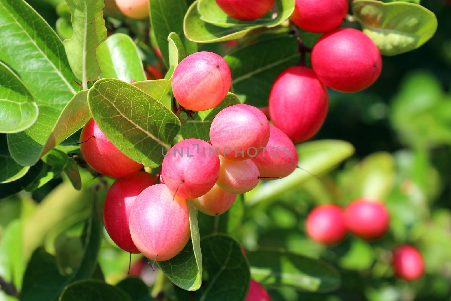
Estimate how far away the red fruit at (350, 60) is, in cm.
28.5
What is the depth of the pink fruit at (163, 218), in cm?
24.7
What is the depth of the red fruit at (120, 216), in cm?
26.2
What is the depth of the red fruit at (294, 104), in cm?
28.9
